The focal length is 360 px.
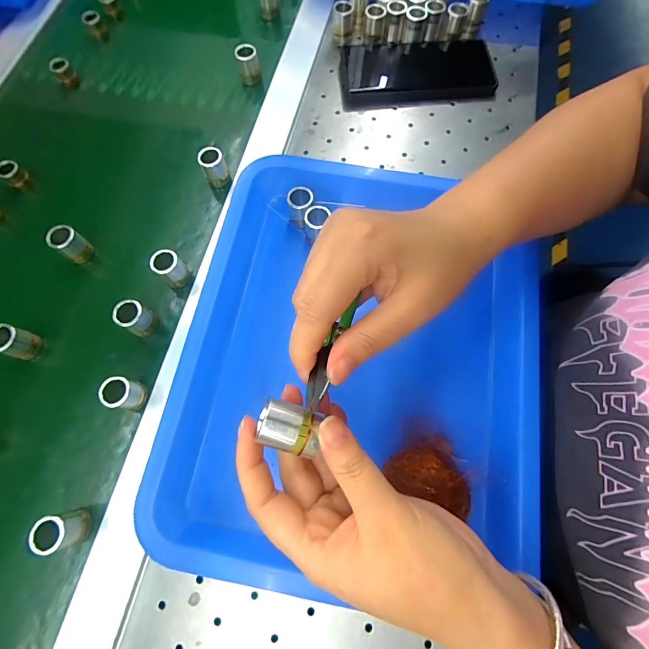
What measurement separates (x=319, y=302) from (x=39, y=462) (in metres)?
0.28

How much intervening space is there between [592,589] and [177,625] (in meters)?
0.25

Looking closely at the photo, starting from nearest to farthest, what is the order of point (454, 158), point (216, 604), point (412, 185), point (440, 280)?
point (440, 280) → point (216, 604) → point (412, 185) → point (454, 158)

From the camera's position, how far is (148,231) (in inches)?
13.77

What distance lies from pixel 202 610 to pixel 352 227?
0.27m

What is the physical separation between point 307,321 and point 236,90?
0.36m

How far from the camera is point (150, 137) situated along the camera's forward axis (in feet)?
1.26

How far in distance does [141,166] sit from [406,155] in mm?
271

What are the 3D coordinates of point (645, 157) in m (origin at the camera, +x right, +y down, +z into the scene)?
(0.216, -0.112, 0.243)

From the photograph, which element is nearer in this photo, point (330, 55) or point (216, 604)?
point (216, 604)

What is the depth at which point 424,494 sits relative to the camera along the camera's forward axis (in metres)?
0.24

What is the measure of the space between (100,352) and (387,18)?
0.45 metres

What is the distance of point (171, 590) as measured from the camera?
0.25 meters

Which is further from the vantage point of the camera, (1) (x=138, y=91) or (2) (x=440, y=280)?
(1) (x=138, y=91)

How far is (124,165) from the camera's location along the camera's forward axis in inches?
14.68

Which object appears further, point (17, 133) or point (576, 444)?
point (17, 133)

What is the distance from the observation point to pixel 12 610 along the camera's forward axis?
0.819ft

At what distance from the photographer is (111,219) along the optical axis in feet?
1.17

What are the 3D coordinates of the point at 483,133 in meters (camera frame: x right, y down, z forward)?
(0.164, -0.197, 0.374)

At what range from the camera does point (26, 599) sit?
0.25 m

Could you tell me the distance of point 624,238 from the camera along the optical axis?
0.39m

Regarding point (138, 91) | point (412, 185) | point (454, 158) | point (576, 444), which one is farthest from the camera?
point (138, 91)

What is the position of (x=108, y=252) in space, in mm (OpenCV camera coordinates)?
(-210, -70, 353)
